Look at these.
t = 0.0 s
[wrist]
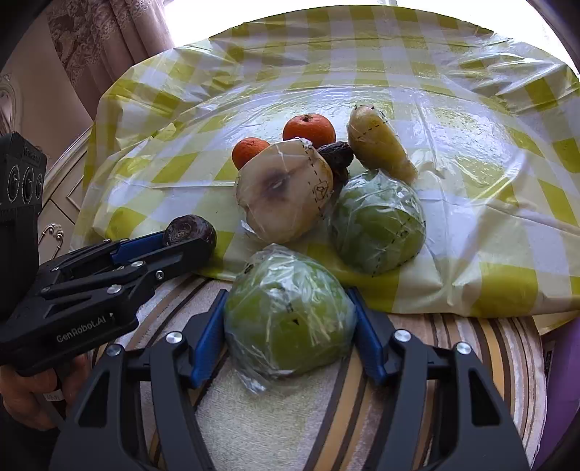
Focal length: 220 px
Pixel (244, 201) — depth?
Around 0.138 m.
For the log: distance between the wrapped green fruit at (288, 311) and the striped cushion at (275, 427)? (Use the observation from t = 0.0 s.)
Straight line: 0.052 m.
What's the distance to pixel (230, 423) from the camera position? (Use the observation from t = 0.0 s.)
Maybe 0.069 m.
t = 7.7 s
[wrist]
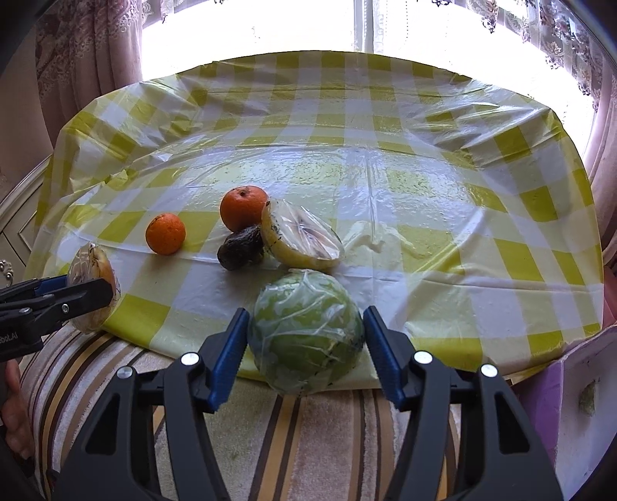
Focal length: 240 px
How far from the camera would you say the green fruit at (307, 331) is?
0.091 m from the camera.
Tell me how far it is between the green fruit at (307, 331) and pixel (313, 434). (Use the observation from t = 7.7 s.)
approx 0.060 m
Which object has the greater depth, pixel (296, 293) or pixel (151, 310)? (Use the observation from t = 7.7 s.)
The farther one is pixel (151, 310).
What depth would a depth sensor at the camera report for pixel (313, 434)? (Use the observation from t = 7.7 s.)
That's 0.094 m.
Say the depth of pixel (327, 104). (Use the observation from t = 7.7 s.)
Approximately 0.439 m.
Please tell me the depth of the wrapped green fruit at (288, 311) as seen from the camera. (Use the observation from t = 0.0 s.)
Depth: 0.077 m.
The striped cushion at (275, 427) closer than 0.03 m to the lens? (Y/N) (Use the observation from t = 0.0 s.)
N.
